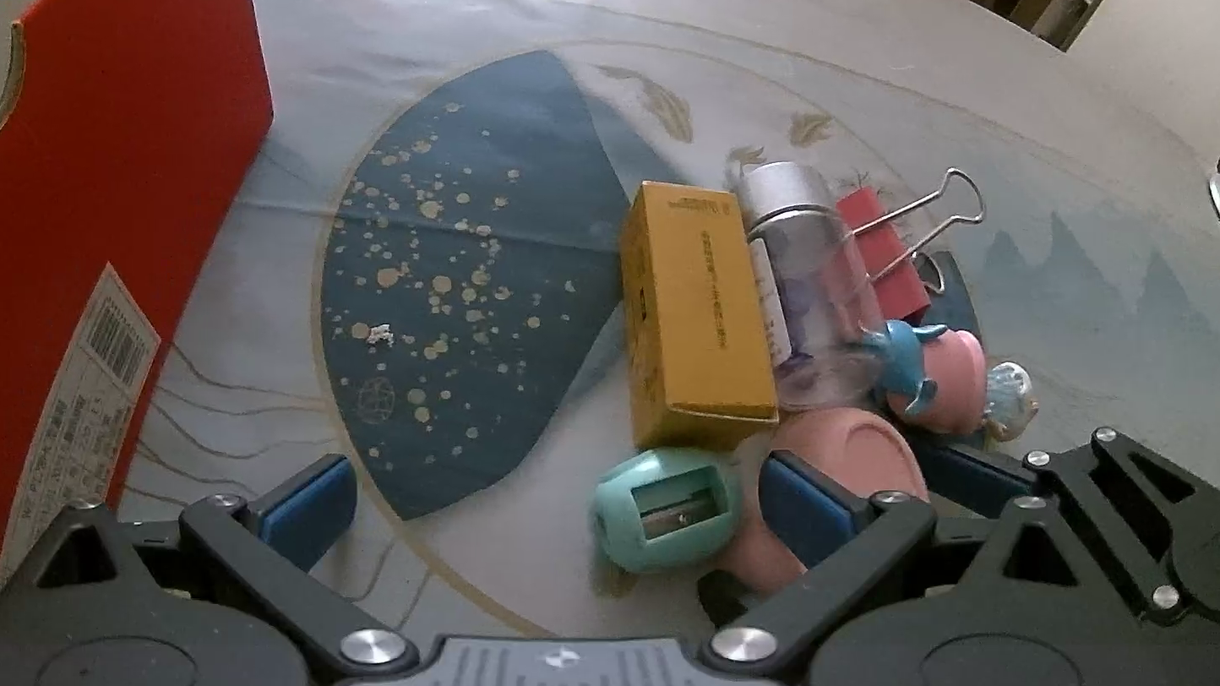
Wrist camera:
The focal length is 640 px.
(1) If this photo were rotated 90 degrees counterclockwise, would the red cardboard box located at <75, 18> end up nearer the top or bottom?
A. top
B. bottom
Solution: B.
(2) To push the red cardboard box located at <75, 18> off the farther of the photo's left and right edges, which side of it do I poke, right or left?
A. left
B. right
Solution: A.
